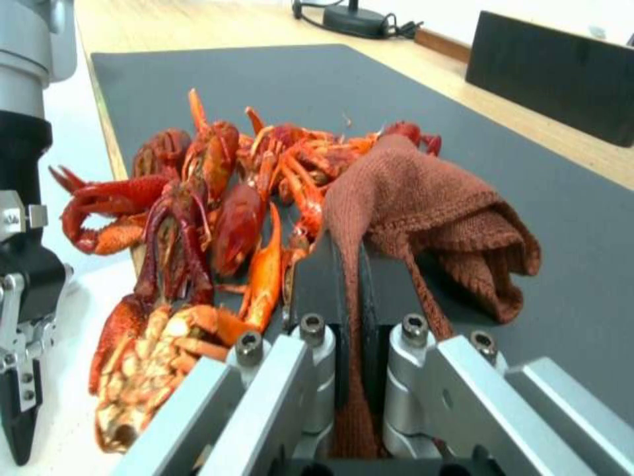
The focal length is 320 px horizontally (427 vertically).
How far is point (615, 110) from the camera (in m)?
0.40
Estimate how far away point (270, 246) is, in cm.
17.8
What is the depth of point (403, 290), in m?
0.09
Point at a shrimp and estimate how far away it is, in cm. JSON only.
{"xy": [239, 221], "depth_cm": 17.3}
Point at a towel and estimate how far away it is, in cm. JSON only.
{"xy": [422, 211], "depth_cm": 13.9}
